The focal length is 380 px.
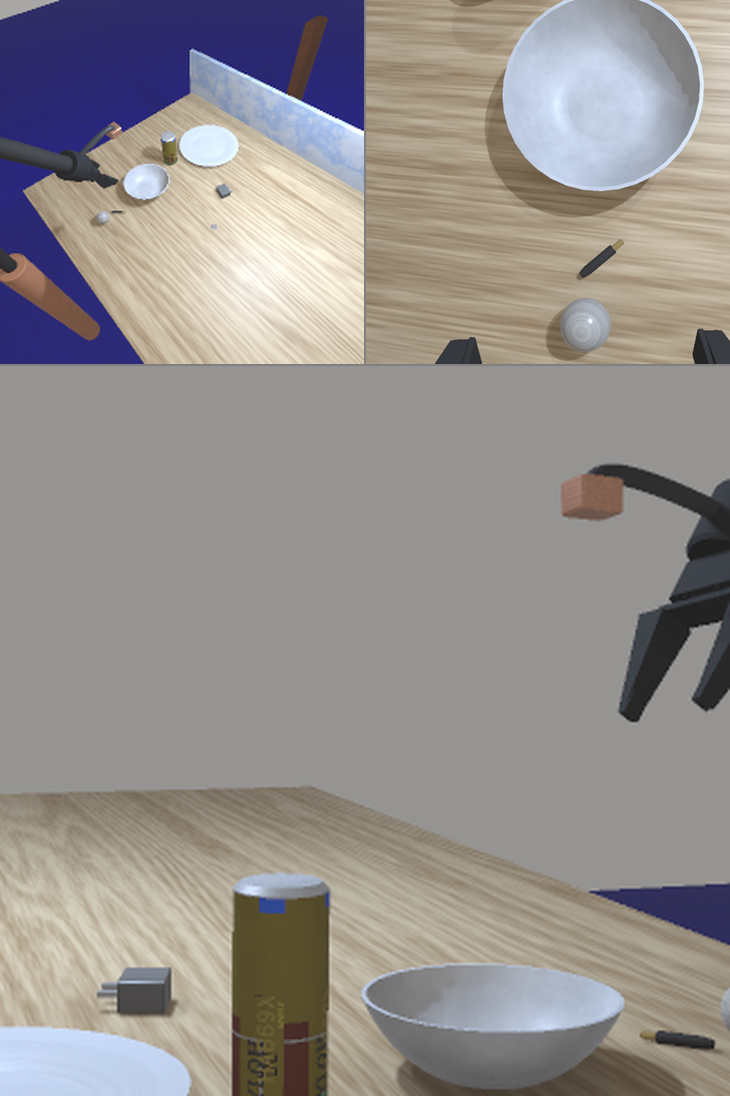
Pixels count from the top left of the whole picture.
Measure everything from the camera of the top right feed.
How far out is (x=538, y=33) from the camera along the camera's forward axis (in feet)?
1.07

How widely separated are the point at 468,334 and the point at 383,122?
0.23m

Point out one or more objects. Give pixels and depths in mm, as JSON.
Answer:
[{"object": "ball", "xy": [585, 324], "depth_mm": 301}, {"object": "plug", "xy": [600, 259], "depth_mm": 334}, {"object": "bowl", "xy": [602, 92], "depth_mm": 346}]

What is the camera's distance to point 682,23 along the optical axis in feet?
1.10

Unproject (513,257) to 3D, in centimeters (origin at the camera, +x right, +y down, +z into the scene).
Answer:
(-3.2, 7.1, 36.3)

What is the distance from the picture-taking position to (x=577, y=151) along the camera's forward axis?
1.124ft

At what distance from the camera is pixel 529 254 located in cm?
35.9

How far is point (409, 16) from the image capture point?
0.40 meters

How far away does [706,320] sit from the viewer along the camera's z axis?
31.6 cm

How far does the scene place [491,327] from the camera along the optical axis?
36.5 cm

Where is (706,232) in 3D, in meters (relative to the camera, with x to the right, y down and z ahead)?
(0.138, 0.044, 0.320)

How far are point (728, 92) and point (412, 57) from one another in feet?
1.01

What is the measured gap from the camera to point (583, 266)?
0.35m
